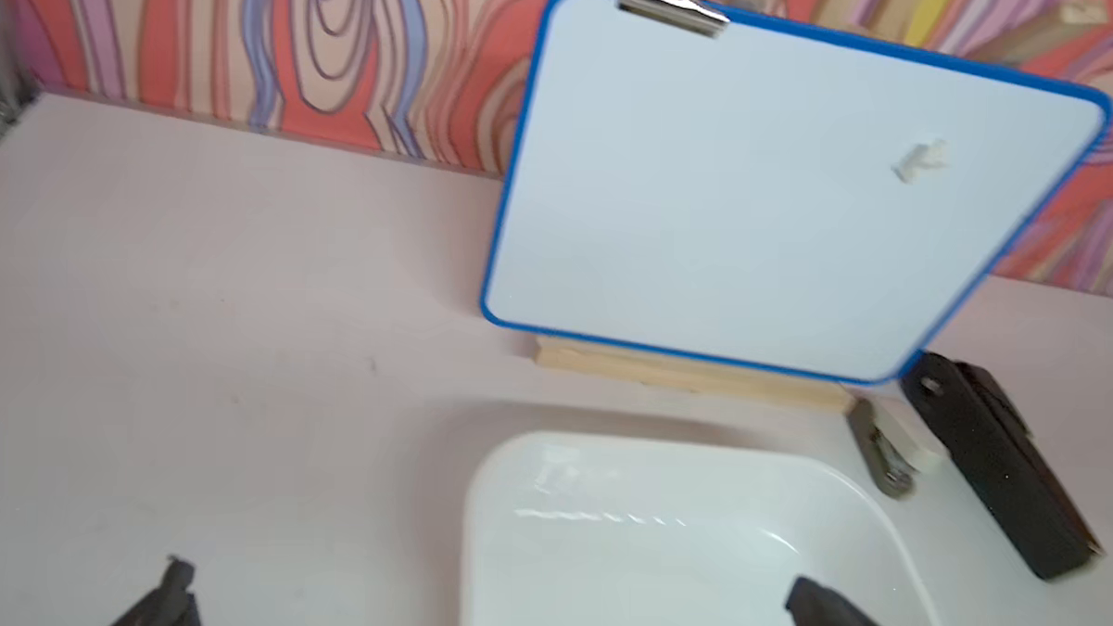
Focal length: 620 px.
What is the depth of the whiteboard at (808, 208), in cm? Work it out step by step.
Actual span: about 29.5 cm
Edges: (516, 145), (1003, 250)
Span in pixels = sqrt((1003 - 516)^2 + (250 - 145)^2) = 498 px
Depth = focal length * actual span / span in pixels = 620 * 29.5 / 498 = 36.7 cm
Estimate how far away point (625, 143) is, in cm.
34.2
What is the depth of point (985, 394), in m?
0.455
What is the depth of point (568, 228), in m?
0.375
